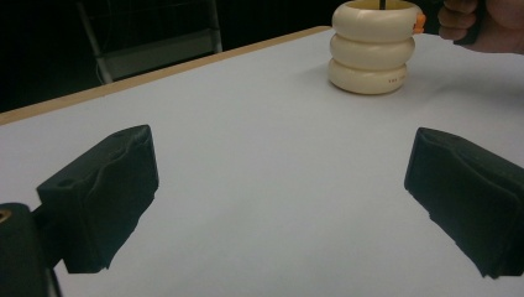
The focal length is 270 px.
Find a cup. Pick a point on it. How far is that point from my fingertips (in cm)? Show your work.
Where the fingertips would meet: at (286, 153), depth ≈ 11.2 cm
Cup: at (372, 45), depth ≈ 31.2 cm
Ahead = object depth - fingertip depth = 31.2 - 11.2 = 20.0 cm
Right of the fingertips ≈ 11.9 cm
Down from the fingertips ≈ -12.3 cm
Total distance = √(ahead² + right² + down²) = √(20.0² + 11.9² + (-12.3)²) = 26.3 cm
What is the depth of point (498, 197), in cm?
6.1
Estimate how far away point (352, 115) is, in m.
0.31
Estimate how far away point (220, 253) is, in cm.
17.4
